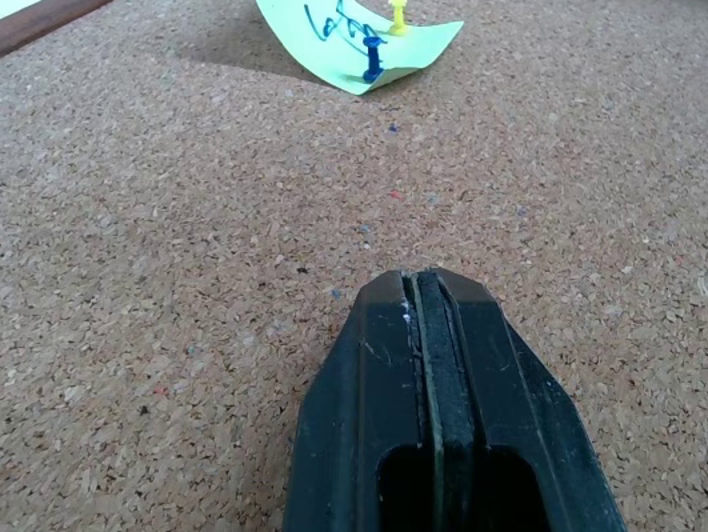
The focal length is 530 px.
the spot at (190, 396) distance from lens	9.7 centimetres
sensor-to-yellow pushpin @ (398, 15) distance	19.0 centimetres
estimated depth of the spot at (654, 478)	8.8 centimetres
